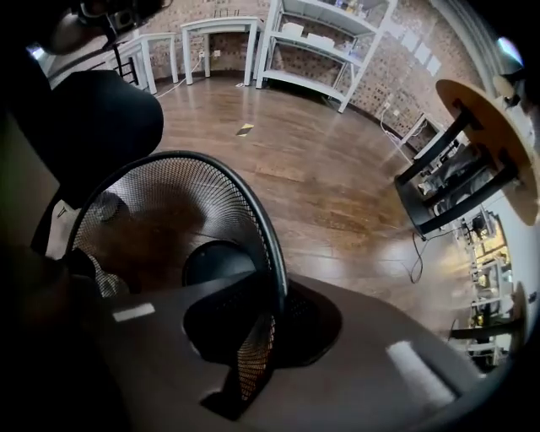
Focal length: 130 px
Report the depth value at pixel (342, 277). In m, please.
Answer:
0.331 metres.
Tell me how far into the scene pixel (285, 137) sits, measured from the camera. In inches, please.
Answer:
23.6 inches.
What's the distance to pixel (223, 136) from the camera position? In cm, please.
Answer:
52.8 centimetres.
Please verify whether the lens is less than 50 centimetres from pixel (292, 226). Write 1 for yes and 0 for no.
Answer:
1
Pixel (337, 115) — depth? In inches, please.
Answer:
39.7 inches.
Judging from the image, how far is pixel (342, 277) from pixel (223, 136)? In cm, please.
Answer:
73.4 centimetres.
